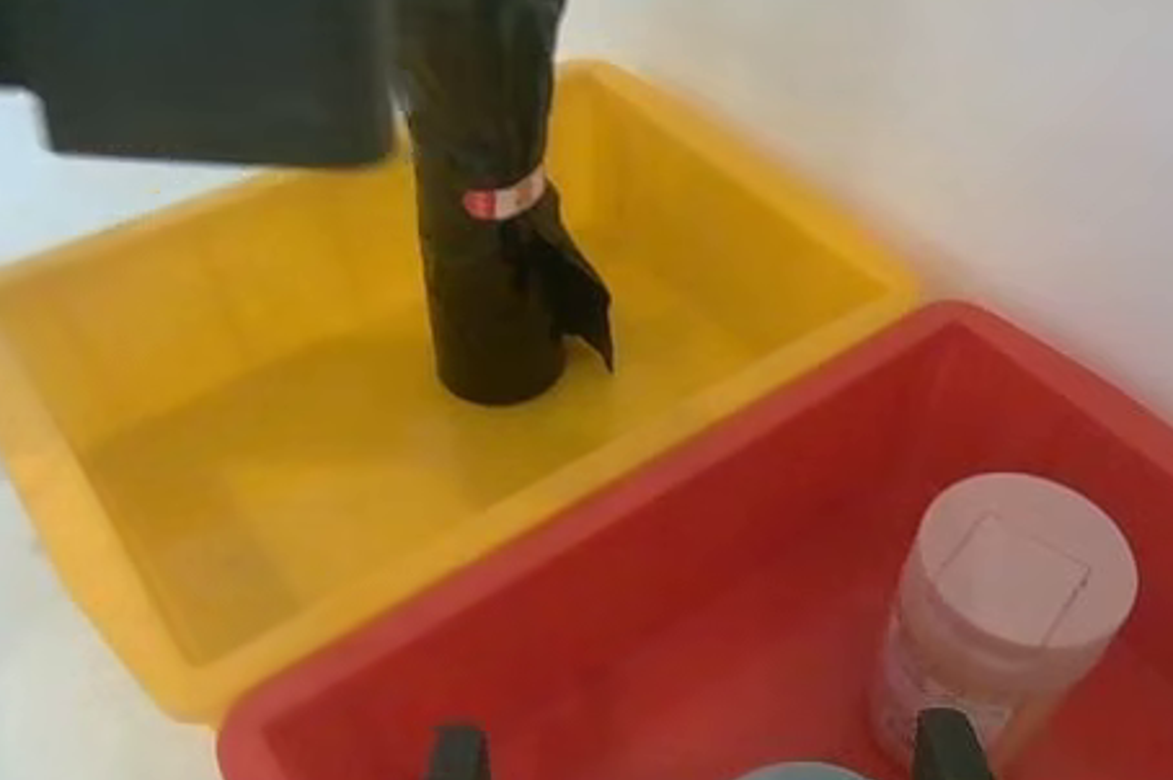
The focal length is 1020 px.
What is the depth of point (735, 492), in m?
0.28
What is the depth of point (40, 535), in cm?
24.9
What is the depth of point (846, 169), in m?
0.35
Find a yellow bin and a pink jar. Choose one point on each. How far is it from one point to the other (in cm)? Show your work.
Yellow bin: at (246, 466), depth ≈ 35.0 cm
Pink jar: at (1021, 574), depth ≈ 22.8 cm
Difference in the image plane ≈ 22.6 cm
Depth difference = 35.0 − 22.8 = 12.2 cm
Distance = √(difference in the image plane² + depth difference²) = √(22.6² + 12.2²) = 25.7 cm
